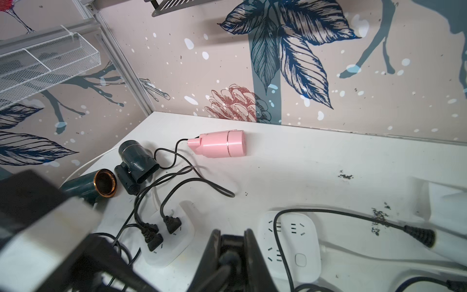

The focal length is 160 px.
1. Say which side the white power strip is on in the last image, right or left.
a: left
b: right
a
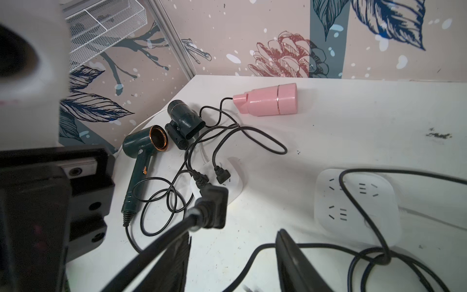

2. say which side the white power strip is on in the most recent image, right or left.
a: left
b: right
b
